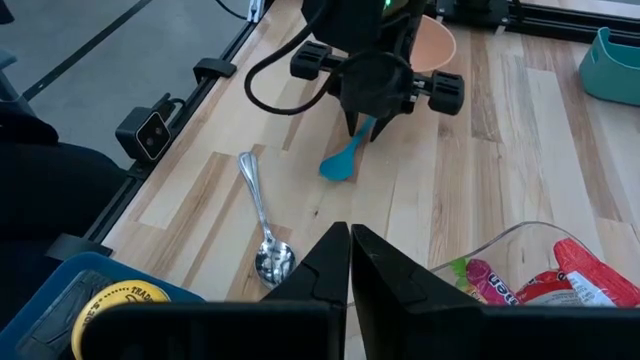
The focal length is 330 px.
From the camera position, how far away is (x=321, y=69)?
0.344 meters

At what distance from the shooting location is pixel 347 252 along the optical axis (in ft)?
0.263

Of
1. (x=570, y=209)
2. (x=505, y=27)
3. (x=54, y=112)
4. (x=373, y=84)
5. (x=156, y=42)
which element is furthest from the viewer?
(x=156, y=42)

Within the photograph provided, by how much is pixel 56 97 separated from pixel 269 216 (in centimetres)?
196.8

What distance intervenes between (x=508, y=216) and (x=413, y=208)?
0.105 meters

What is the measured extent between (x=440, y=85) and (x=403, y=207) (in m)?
0.132

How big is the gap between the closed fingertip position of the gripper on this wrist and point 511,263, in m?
0.170

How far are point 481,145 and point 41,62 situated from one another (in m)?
2.431

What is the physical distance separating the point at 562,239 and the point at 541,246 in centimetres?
1.4

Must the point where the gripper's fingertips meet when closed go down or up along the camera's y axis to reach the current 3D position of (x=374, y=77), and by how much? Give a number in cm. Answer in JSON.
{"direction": "up", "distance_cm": 10.9}

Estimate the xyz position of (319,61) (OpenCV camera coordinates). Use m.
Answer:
(0.000, -0.125, 0.339)

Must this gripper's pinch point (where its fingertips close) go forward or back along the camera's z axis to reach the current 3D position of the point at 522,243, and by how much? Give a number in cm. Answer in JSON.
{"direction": "forward", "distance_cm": 11.2}

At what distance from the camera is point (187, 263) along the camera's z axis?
12.30 inches

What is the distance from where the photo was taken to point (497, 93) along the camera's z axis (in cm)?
47.5

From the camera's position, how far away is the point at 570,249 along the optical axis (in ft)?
0.684

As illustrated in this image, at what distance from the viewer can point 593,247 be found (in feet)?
1.097

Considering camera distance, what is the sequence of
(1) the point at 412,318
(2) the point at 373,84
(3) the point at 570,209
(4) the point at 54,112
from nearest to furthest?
1. (1) the point at 412,318
2. (2) the point at 373,84
3. (3) the point at 570,209
4. (4) the point at 54,112

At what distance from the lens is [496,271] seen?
0.211m

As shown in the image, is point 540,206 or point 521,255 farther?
point 540,206

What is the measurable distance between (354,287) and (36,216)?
1.573ft

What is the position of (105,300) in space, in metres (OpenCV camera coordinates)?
(-0.123, 0.068, 0.184)

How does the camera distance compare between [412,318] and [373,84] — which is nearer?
[412,318]

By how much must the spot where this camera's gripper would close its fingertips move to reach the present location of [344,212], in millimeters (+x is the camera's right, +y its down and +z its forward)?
(16, 15, 242)

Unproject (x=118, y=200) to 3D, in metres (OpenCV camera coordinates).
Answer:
(-0.220, 0.021, 0.352)

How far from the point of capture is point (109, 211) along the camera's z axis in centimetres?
34.4

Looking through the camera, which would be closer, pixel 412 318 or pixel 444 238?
pixel 412 318

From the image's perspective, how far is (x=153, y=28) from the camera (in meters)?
2.104
